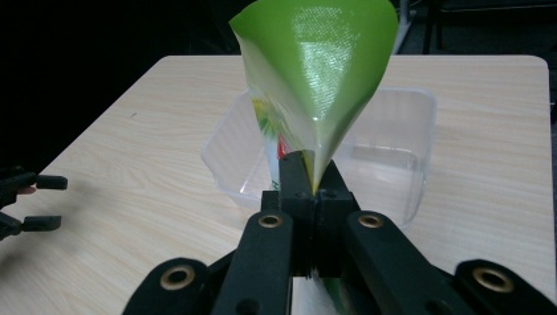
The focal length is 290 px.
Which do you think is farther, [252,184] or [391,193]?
[252,184]

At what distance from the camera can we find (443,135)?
36.0 centimetres

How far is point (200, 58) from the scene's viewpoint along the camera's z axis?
0.701 metres

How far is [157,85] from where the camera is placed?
683mm

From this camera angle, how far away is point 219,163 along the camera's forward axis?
36.1cm

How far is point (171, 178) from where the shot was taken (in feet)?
1.518

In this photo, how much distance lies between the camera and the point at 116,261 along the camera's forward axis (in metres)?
0.391

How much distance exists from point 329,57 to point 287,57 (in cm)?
1.3

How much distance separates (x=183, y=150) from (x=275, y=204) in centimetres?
43.8

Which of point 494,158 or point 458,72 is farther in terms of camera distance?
point 458,72

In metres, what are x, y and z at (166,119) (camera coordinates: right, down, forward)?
(-0.224, -0.076, 0.576)

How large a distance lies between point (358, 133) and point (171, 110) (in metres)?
0.396

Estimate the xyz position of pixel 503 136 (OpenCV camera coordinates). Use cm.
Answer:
(26.2, -2.4, 33.4)

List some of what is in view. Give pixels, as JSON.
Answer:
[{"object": "glossy green plastic-film pouch", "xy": [316, 78]}]

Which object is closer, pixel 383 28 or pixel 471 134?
pixel 383 28

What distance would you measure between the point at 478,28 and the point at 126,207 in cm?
167.4

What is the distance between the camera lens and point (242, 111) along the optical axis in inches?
15.46

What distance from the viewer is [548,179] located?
11.43 inches
